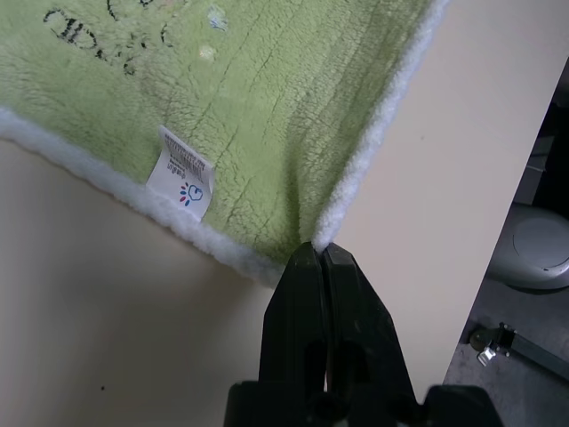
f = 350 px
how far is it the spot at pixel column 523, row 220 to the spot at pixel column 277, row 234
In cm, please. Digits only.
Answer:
37.4
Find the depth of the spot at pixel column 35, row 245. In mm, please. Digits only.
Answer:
138
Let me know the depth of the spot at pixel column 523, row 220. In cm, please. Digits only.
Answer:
39.4
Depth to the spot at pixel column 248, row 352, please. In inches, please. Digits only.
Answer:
6.5
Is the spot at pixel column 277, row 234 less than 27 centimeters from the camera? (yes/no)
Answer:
yes
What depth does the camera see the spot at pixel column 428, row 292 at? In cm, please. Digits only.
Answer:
19.6
